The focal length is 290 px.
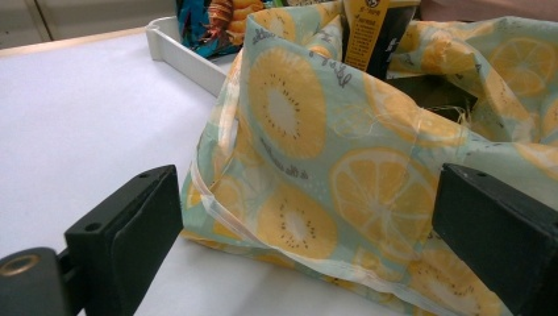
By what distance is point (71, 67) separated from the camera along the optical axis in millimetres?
310

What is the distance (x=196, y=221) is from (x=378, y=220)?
0.091m

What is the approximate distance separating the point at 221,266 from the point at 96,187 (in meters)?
0.106

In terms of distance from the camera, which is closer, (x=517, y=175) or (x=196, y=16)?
(x=517, y=175)

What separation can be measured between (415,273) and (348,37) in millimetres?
191

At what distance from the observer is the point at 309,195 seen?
0.464 feet

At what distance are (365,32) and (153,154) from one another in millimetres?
193

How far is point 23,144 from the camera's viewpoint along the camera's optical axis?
0.219m

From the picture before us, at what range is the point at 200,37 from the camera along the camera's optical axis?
33.0 centimetres

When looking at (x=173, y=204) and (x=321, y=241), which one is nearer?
(x=173, y=204)

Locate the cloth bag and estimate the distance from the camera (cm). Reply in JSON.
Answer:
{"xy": [309, 198], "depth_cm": 14.2}

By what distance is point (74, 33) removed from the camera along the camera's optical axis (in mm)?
1197

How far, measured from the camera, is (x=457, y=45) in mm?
219

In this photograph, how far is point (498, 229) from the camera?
67mm

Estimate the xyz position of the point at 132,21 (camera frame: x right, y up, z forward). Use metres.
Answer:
(-0.649, 0.601, 1.250)

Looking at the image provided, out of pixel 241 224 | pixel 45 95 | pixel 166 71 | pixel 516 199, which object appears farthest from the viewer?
pixel 166 71

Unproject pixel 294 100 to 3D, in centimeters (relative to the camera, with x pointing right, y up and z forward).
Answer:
(0.6, 2.5, 12.5)

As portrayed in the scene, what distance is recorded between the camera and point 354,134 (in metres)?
0.113
